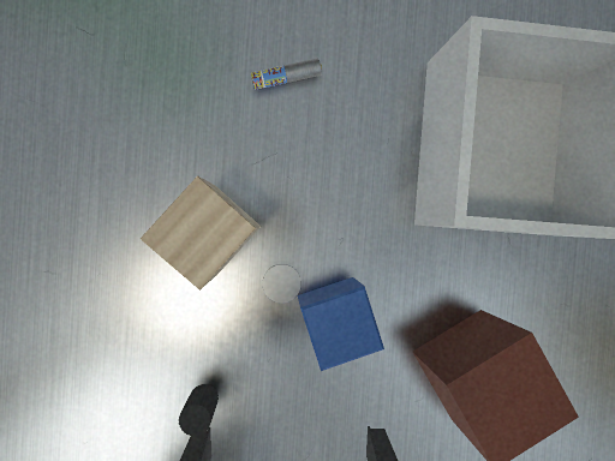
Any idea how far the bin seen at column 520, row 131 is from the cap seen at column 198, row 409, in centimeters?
27.1
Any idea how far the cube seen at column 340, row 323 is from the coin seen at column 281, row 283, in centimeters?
5.2
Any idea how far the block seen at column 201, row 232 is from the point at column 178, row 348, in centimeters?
10.0
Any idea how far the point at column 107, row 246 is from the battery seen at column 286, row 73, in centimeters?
15.8
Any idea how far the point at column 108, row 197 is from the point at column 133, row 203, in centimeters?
1.6
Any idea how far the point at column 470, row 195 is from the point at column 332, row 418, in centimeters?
17.6
